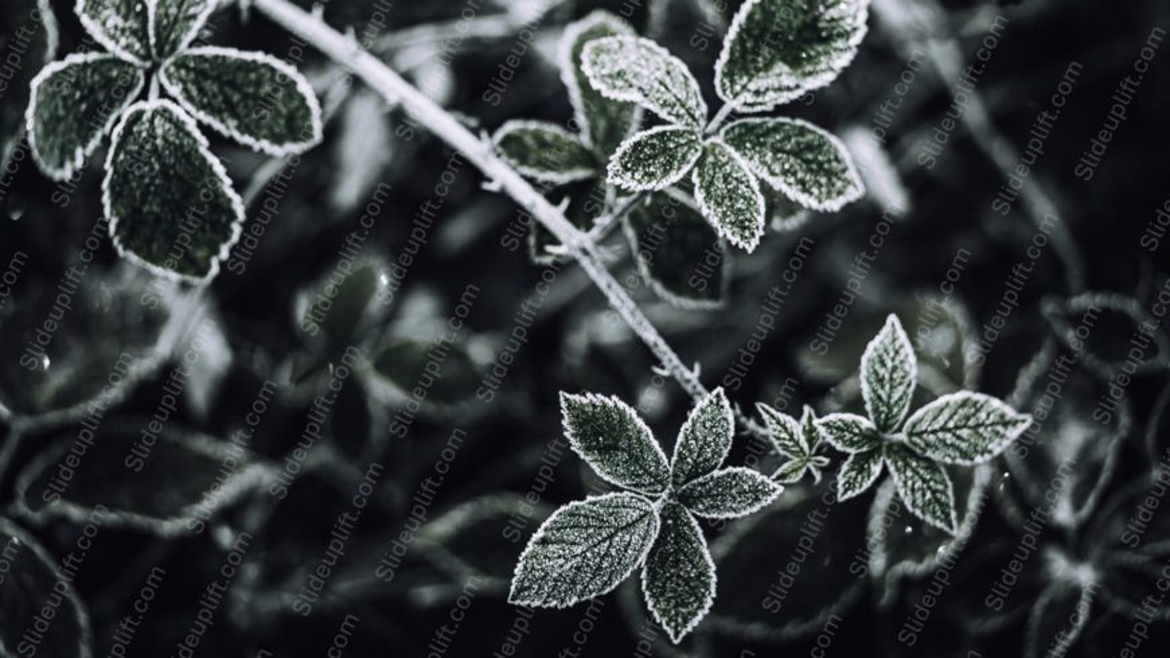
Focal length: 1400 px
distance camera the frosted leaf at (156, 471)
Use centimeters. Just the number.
36.5
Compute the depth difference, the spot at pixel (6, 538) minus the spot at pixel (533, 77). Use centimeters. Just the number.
-11.1
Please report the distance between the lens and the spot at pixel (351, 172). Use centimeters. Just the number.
42.3
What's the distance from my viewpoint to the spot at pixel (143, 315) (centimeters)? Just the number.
39.9
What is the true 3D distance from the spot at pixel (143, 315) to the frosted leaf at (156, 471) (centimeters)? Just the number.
5.5
